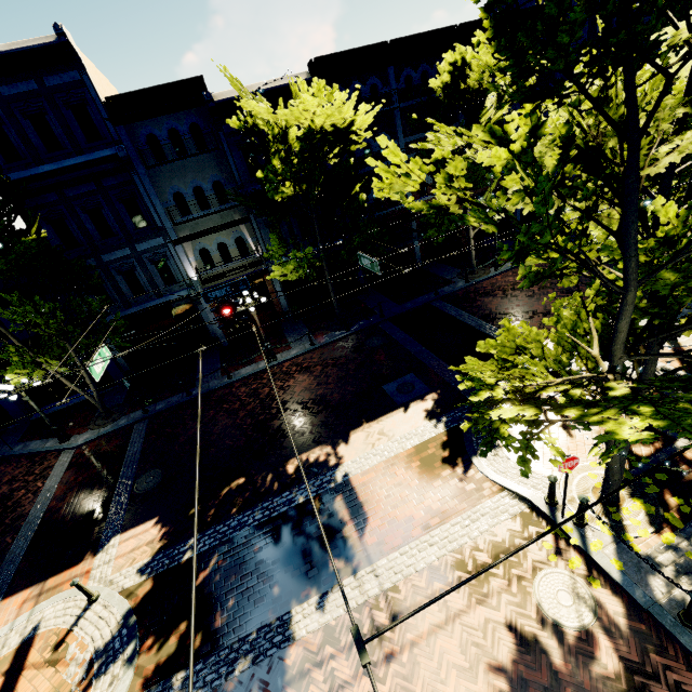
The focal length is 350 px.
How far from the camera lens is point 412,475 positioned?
974 centimetres

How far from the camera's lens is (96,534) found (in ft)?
35.2

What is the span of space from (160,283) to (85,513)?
11.1 m

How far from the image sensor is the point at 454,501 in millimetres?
8789

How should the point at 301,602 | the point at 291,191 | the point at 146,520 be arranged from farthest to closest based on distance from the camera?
the point at 291,191 → the point at 146,520 → the point at 301,602

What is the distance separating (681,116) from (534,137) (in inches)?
81.7

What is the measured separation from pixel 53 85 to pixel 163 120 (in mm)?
3907

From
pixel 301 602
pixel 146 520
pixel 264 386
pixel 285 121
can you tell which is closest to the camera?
pixel 301 602

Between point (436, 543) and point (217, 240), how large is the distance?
1695 centimetres

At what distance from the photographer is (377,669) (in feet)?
21.0

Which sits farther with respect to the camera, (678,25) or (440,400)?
(440,400)

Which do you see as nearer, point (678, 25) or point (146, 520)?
point (678, 25)

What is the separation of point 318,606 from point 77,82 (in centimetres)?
2036

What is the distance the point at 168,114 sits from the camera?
15.5 metres

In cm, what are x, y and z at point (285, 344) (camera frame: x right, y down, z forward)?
(-296, -8, 1706)

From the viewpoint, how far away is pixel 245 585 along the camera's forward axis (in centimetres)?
828

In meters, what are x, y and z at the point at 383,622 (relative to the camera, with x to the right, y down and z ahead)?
(0.75, 5.58, 6.99)

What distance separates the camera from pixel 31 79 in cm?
1359

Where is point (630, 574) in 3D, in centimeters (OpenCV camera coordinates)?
(539, 432, 654)

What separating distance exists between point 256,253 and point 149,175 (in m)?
5.93

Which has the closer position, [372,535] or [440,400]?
[372,535]

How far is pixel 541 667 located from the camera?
589cm

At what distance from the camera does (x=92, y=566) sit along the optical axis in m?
9.81
